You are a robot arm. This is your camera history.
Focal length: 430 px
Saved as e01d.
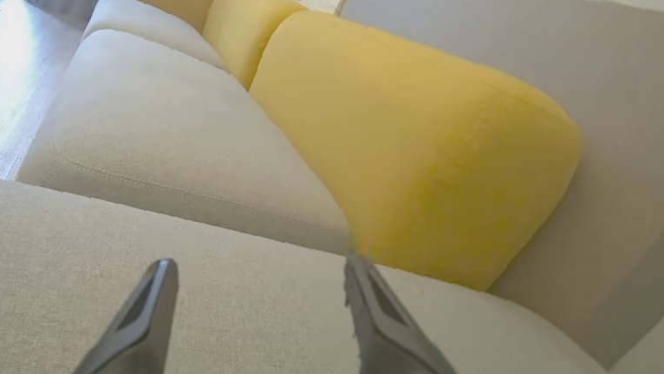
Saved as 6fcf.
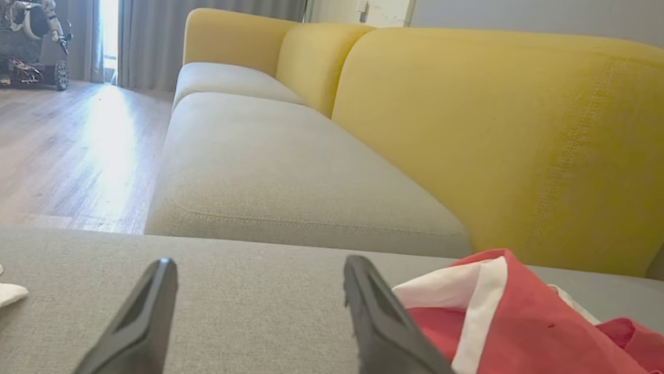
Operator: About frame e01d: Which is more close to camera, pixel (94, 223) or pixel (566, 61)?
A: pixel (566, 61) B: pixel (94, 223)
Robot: B
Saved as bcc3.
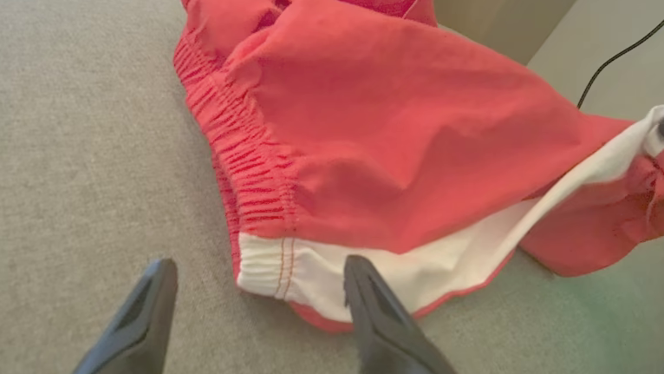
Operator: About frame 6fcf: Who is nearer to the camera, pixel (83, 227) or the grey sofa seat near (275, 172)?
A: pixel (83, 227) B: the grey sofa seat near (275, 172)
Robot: B
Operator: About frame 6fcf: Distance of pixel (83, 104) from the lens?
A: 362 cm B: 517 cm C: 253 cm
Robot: C
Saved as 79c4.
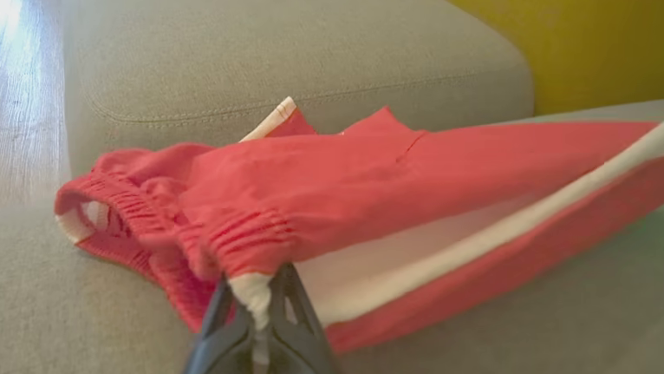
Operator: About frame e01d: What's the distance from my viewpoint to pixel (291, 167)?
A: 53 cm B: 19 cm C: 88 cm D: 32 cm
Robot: C
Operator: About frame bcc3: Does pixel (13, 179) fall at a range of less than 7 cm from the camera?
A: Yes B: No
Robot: B
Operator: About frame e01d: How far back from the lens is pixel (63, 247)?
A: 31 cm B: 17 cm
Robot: A
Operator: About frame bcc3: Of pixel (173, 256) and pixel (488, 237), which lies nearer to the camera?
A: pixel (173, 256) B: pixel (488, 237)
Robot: A
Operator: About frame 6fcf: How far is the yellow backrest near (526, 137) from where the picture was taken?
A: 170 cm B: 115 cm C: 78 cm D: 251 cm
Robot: C
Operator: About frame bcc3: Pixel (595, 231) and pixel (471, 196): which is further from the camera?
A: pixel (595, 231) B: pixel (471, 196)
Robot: A
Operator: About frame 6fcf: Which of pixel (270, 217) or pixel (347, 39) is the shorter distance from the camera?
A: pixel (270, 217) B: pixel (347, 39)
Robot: A
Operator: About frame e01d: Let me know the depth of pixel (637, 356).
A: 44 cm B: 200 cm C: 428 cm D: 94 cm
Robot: D
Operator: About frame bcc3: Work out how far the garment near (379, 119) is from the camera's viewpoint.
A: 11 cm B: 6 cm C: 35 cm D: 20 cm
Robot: D
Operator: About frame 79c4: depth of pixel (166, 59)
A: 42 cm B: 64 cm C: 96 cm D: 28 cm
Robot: A
